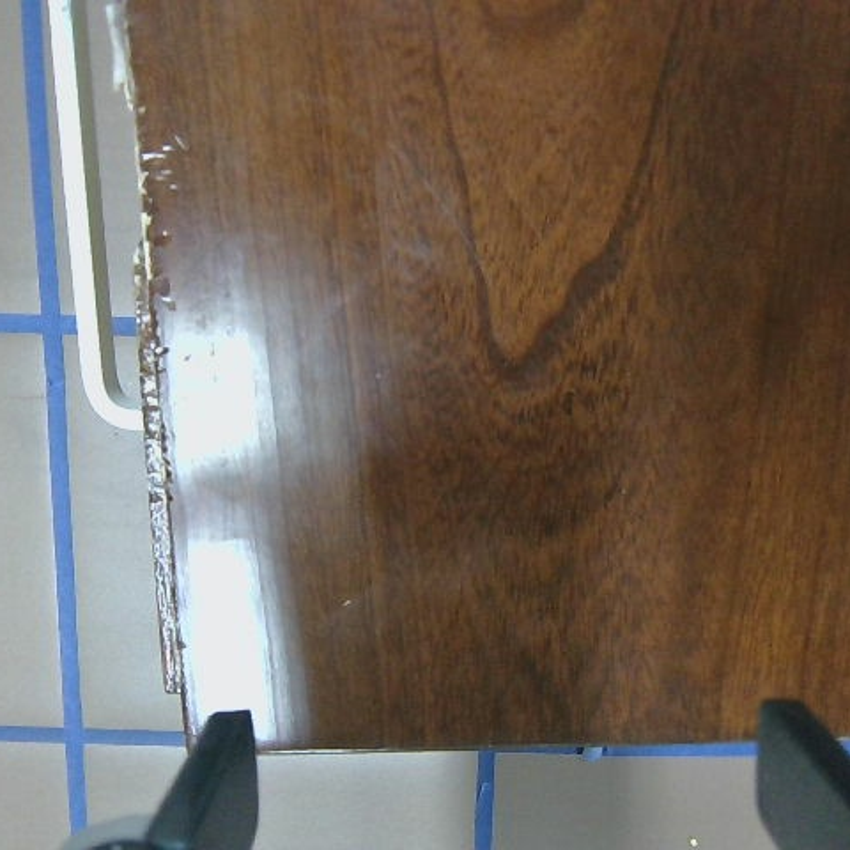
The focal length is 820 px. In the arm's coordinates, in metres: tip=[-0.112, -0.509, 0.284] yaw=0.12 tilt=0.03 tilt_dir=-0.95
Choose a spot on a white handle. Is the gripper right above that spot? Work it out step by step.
White handle: pixel (87, 282)
Going straight down, the gripper lands at: (476, 586)
Offset right in the image ≈ -0.127 m
Offset up in the image ≈ 0.092 m
Image right, in the arm's axes = (cos(yaw), sin(yaw)) = (cos(0.12), sin(0.12)) = (0.993, 0.120)
Image up, in the arm's axes = (-sin(yaw), cos(yaw)) = (-0.120, 0.993)
Move = offset right * image right + offset up * image up = -0.127 * (0.993, 0.120) + 0.092 * (-0.120, 0.993) = (-0.137, 0.076) m
Goal = tip + move = (-0.112, -0.509) + (-0.137, 0.076) = (-0.249, -0.433) m
Distance to move = sqrt((-0.137)^2 + 0.076^2) = 0.157 m
Lined up (within 0.02 m)? 0.157 >= 0.02, so no
